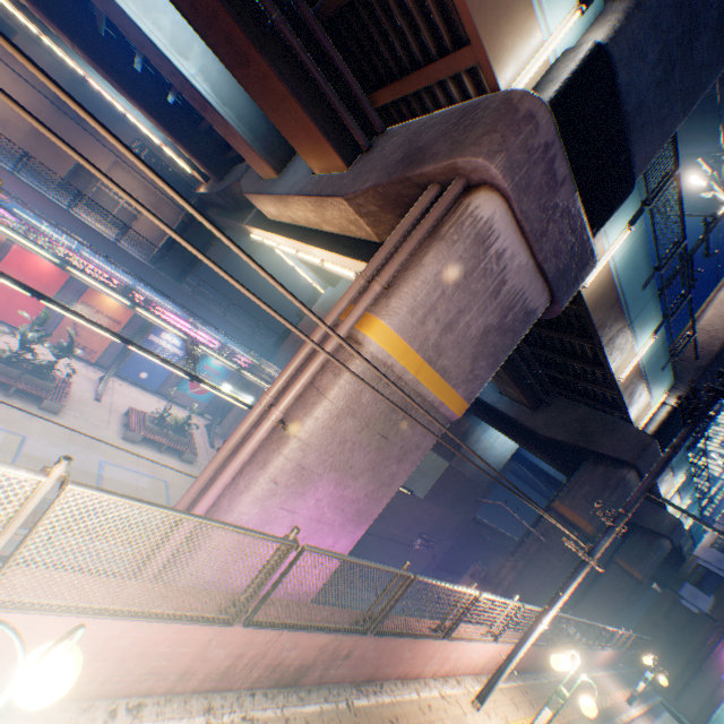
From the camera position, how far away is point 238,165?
21859mm

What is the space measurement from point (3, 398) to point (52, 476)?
1774cm

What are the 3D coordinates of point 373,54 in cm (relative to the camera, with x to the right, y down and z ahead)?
(24, -621, 732)

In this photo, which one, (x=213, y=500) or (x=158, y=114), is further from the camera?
(x=158, y=114)

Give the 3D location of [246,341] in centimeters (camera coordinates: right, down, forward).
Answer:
(-862, -156, 2692)

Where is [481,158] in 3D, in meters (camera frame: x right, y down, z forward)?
(1.82, -3.10, 5.52)

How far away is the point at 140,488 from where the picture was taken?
53.2 ft

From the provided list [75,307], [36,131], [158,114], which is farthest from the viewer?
[36,131]

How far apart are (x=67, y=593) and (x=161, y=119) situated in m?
23.6

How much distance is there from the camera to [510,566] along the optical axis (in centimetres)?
1371

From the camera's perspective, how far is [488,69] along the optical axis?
5805mm

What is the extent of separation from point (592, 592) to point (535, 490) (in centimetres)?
4572

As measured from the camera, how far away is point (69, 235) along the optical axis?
1680 centimetres

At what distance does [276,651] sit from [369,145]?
9562mm

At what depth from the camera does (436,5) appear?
5.83 meters

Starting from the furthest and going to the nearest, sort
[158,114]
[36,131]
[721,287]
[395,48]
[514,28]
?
1. [36,131]
2. [158,114]
3. [721,287]
4. [395,48]
5. [514,28]

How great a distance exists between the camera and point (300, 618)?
5098 mm

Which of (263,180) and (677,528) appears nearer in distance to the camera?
(263,180)

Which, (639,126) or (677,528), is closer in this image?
(639,126)

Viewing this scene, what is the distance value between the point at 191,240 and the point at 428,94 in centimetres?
2855

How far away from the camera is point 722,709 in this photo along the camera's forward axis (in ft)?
75.0

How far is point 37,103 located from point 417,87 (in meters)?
41.7

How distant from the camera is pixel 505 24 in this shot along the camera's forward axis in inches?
220
